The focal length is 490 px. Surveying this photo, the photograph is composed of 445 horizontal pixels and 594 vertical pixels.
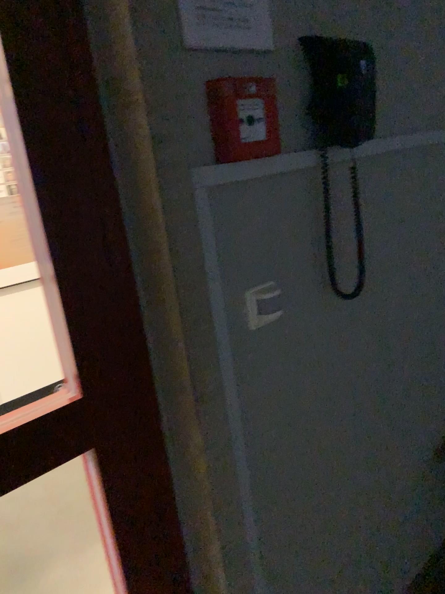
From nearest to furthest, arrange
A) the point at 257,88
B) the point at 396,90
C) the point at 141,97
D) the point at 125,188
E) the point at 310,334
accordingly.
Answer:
1. the point at 141,97
2. the point at 125,188
3. the point at 257,88
4. the point at 310,334
5. the point at 396,90

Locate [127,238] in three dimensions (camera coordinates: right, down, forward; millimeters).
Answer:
(-155, -85, 811)

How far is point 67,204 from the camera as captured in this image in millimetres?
735

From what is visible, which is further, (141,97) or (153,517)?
(153,517)

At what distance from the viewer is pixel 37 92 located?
2.27 ft

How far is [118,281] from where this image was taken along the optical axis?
0.81 meters

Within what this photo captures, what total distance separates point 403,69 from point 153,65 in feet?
2.84

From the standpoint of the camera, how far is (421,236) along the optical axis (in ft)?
4.58

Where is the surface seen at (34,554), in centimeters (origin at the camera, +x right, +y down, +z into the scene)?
(-76, 107, 201)

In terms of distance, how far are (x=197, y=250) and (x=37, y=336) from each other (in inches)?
121

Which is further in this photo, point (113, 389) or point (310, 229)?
point (310, 229)

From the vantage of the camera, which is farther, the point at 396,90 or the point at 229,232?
the point at 396,90

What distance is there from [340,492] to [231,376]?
570 mm

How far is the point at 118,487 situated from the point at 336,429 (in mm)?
602

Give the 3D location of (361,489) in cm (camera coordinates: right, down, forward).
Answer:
(38, 54, 134)

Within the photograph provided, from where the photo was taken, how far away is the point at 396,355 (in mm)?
1404

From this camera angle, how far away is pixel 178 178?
2.55 ft

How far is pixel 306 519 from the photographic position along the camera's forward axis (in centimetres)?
117

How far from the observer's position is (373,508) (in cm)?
139

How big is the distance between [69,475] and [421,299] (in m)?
1.92

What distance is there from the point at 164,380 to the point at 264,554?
1.62 feet

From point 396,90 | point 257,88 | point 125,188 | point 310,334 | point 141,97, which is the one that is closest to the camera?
point 141,97

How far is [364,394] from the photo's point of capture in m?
1.30
